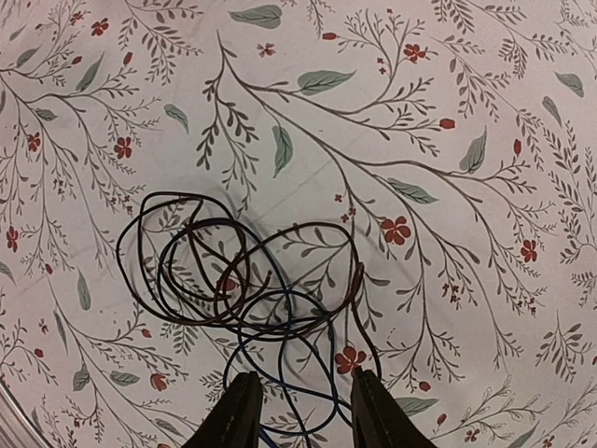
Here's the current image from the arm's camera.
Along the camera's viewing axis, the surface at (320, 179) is 16 cm out.
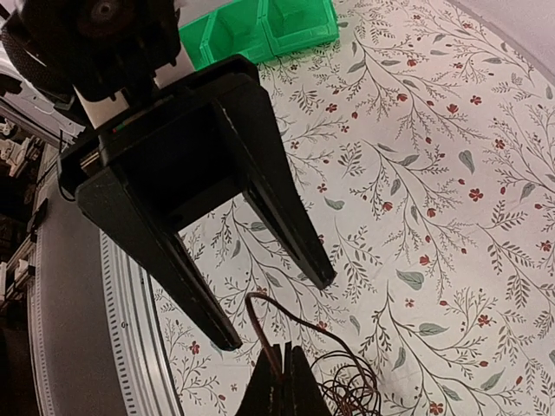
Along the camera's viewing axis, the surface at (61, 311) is 53 cm out.
